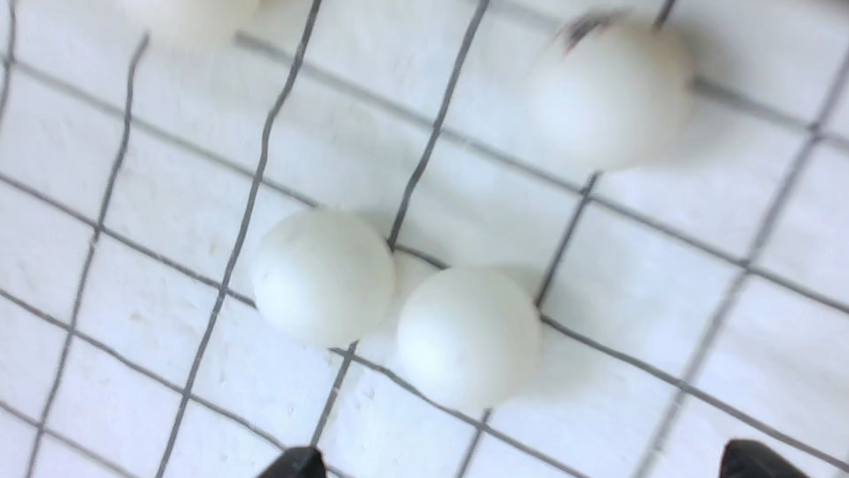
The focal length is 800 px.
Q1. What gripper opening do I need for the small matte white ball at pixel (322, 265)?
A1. around 4.0 cm

